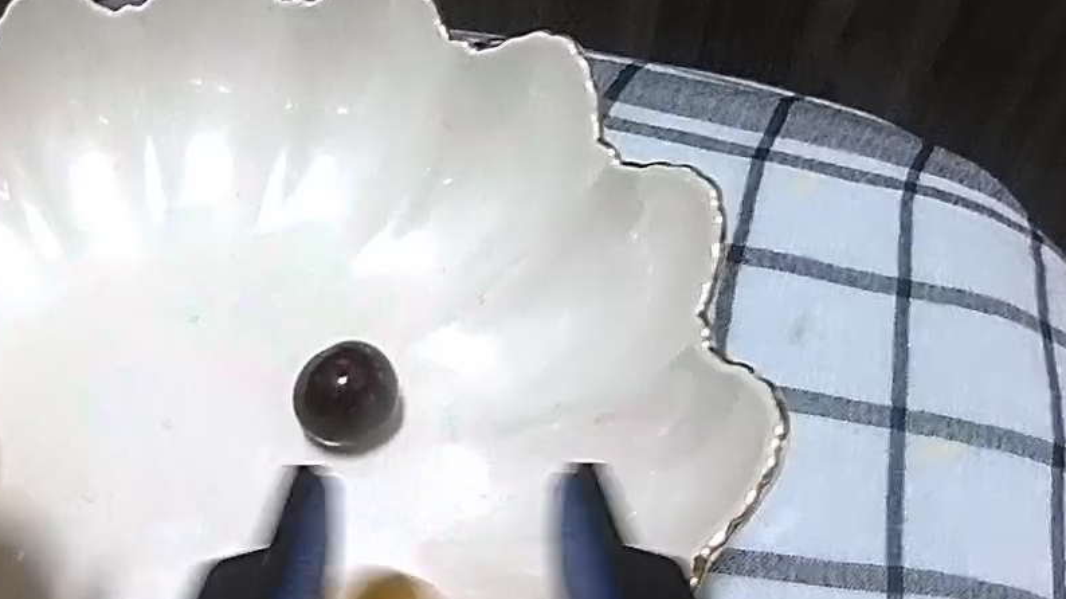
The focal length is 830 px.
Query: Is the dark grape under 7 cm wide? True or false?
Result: true
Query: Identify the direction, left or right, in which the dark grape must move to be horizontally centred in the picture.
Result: right
